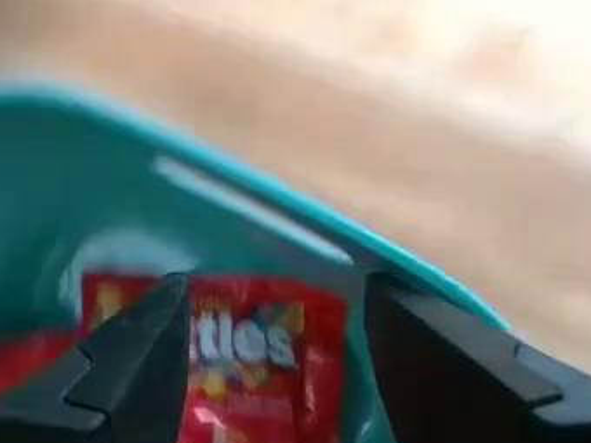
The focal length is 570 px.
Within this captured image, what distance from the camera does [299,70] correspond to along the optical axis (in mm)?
187

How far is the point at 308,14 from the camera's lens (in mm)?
188

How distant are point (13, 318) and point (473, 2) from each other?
18.1 cm

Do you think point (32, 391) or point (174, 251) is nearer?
point (32, 391)

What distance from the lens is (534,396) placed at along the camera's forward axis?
6.5 cm

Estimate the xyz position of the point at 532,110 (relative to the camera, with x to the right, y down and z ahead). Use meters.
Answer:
(0.074, -0.035, 0.187)

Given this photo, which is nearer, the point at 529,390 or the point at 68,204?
the point at 529,390

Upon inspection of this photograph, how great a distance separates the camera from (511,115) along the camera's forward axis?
0.19m

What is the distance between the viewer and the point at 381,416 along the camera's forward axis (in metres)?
0.18

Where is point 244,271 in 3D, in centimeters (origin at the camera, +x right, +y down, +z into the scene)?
(-1.7, 1.6, 17.8)

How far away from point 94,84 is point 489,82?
13.0 centimetres

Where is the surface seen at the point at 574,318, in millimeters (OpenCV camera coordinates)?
(83, 29, 182)

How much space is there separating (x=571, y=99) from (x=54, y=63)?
17.0 centimetres

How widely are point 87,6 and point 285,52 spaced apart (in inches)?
2.81

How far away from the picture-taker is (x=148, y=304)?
0.285 feet

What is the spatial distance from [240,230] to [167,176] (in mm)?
29

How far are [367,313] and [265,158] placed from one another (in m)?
0.09

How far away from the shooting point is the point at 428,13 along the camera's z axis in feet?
0.62

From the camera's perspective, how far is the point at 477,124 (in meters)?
0.19

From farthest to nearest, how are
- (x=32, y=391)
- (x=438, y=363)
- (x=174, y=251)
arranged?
(x=174, y=251) → (x=438, y=363) → (x=32, y=391)

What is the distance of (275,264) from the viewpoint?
178 mm

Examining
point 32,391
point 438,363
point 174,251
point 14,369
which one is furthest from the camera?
point 174,251
